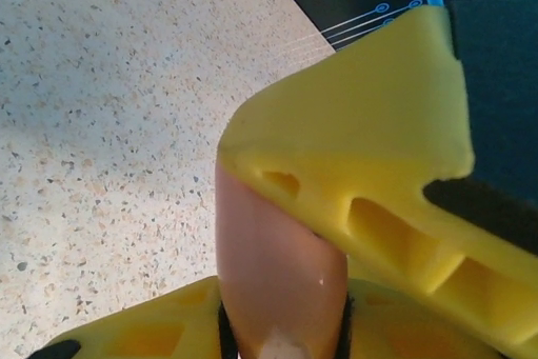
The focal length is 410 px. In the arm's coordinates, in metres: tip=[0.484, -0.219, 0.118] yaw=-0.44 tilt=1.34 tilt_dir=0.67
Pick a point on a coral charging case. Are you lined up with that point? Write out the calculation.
Coral charging case: at (280, 266)
Where the gripper would land if it went straight down: (5, 331)
Offset right in the image ≈ -0.032 m (as if seen from straight overhead; perspective puts the point's pixel right of the landing spot)
Offset up in the image ≈ -0.004 m
Image right, in the arm's axes = (cos(yaw), sin(yaw)) = (cos(-0.44), sin(-0.44)) = (0.905, -0.426)
Image up, in the arm's axes = (-sin(yaw), cos(yaw)) = (0.426, 0.905)
Move = offset right × image right + offset up × image up = -0.032 × (0.905, -0.426) + (-0.004) × (0.426, 0.905) = (-0.031, 0.010) m
Target = tip + move = (0.484, -0.219) + (-0.031, 0.010) = (0.453, -0.209) m
Distance to move = √((-0.031)² + 0.010²) = 0.033 m
Lined up (within 0.02 m)? 0.033 ≥ 0.02, so no
